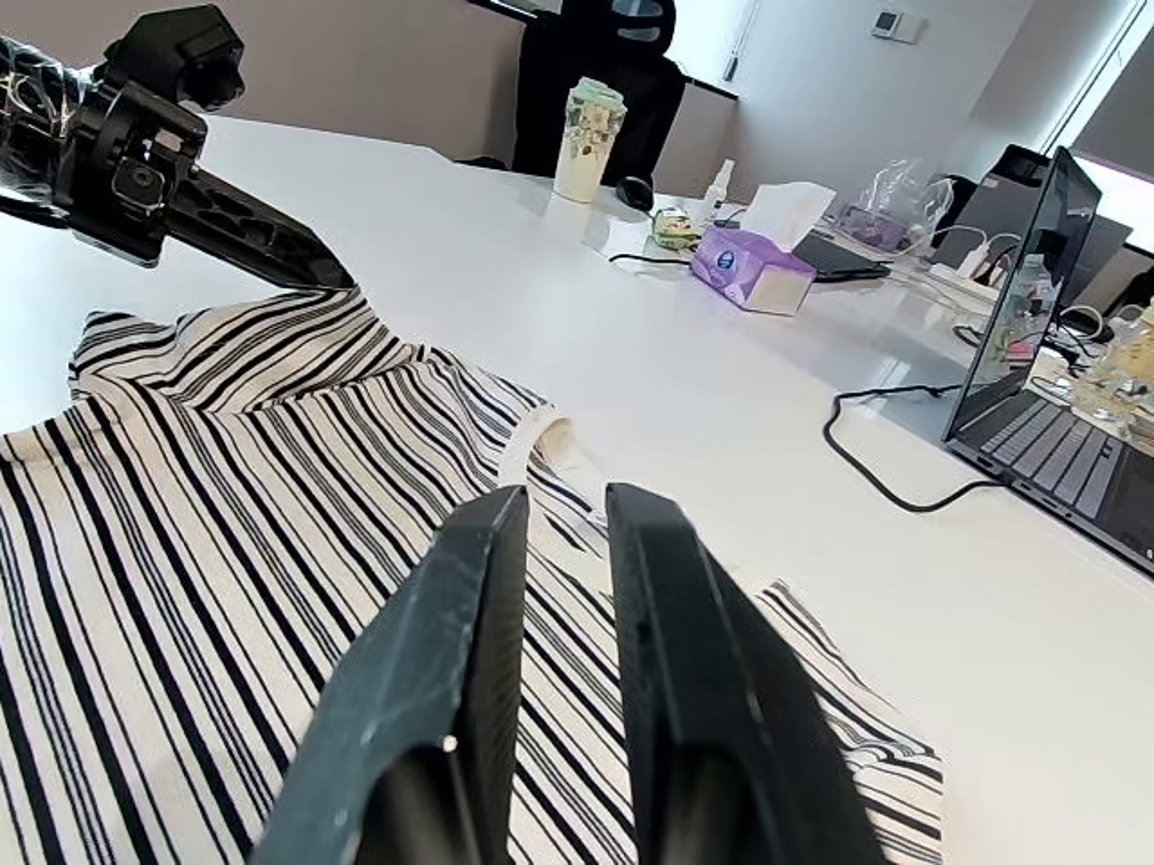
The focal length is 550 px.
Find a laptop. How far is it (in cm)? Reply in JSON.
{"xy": [1066, 435], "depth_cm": 61.4}
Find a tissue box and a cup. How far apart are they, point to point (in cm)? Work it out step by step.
Tissue box: at (767, 271), depth ≈ 65.7 cm
Cup: at (588, 136), depth ≈ 81.4 cm
Gap across the image ≈ 33.1 cm
Depth gap = 81.4 − 65.7 = 15.7 cm
Total distance = √(gap across the image² + depth gap²) = √(33.1² + 15.7²) = 36.6 cm
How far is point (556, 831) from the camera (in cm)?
17.3
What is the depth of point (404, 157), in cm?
80.4
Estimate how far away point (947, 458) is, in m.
0.49
